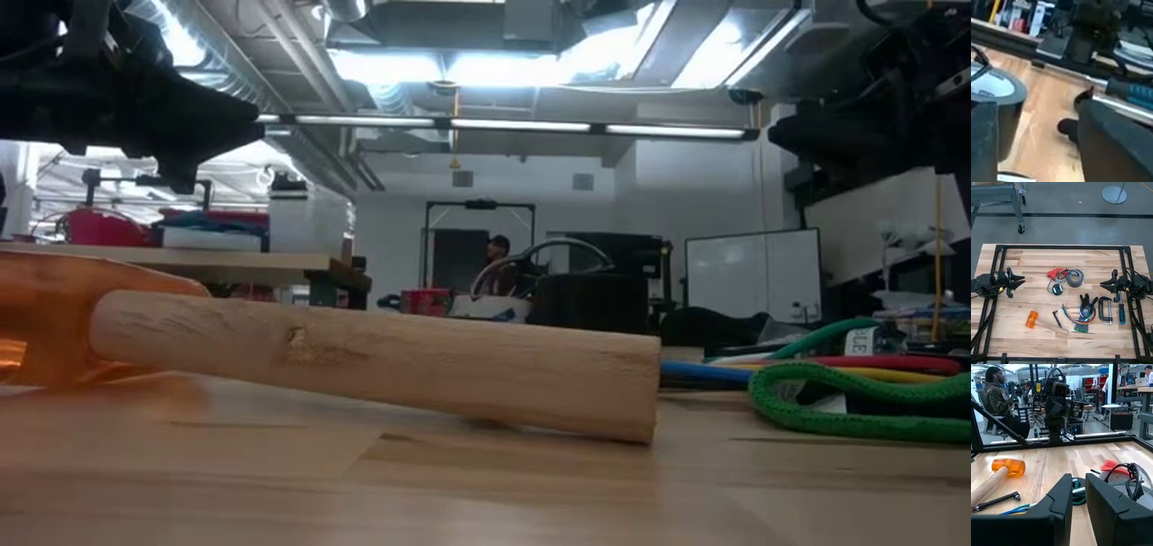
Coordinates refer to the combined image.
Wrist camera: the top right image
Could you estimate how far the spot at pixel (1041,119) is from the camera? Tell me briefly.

Its depth is about 55.8 cm.

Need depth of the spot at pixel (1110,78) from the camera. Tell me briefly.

73.6 cm, roughly.

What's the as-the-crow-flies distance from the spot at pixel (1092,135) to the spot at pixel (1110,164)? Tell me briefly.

It comes to 1.1 cm.

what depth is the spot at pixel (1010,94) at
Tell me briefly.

Somewhere near 42.3 cm.

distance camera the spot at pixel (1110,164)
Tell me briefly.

Depth: 8.5 cm.

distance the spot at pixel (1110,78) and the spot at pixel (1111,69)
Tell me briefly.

My estimate is 5.9 cm.

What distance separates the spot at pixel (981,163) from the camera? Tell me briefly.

Estimated at 7.3 cm.

